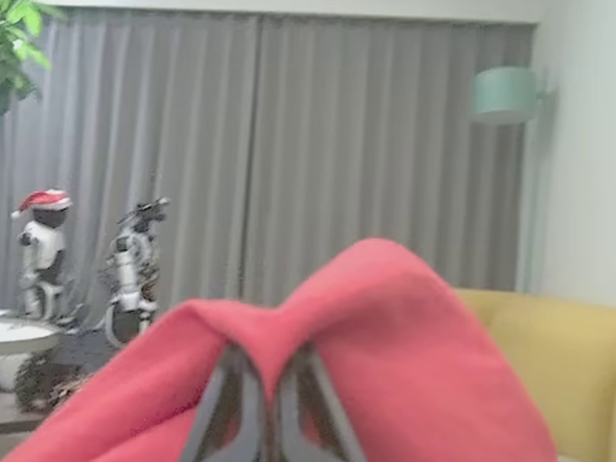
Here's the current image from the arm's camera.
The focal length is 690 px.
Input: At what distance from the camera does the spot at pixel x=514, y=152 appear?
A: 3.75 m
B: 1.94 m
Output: A
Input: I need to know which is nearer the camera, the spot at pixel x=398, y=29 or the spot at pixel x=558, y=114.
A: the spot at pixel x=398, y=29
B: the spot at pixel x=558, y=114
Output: B
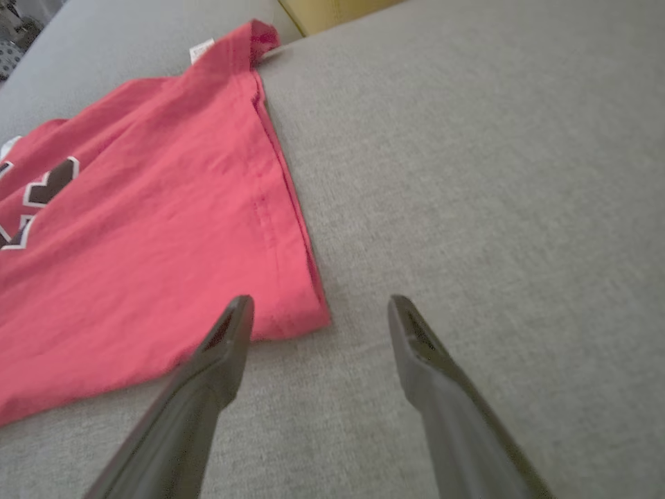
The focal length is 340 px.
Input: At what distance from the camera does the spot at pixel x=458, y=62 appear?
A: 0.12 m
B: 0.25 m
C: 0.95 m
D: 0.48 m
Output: B
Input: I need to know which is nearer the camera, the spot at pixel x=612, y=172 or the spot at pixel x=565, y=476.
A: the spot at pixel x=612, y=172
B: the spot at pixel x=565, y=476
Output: B
